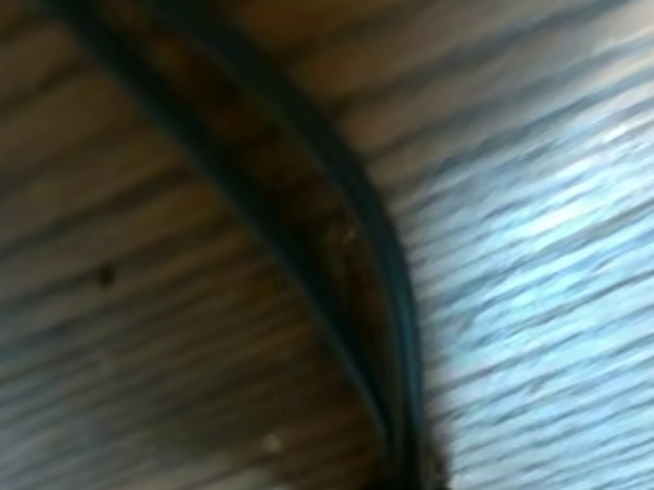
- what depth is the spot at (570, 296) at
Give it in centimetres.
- Approx. 7.4 centimeters
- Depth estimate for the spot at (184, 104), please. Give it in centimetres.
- Approx. 6.4 centimeters
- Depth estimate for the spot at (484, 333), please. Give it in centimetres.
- Approx. 7.7 centimeters
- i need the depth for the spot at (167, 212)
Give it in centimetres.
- Approx. 6.9 centimeters
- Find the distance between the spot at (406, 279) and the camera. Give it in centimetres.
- Approx. 7.3 centimeters
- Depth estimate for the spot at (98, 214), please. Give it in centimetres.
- Approx. 6.9 centimeters
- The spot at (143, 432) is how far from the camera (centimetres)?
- Approx. 8.5 centimeters
